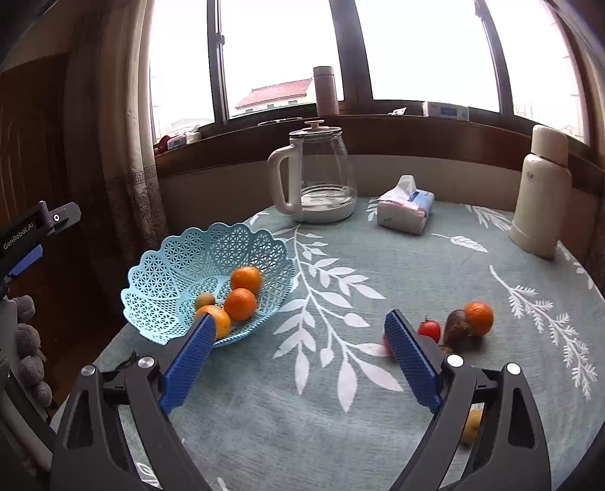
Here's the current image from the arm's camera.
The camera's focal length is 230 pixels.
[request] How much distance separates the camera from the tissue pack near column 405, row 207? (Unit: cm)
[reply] ~38.6 centimetres
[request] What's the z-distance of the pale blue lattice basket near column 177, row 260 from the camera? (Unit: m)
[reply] ~0.317 metres
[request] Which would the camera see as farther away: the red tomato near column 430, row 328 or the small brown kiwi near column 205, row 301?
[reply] the small brown kiwi
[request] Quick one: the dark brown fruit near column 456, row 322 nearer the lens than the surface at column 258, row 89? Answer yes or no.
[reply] yes
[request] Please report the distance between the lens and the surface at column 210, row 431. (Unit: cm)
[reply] ~13.7 centimetres
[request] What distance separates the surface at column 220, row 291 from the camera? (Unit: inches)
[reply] ~11.8 inches
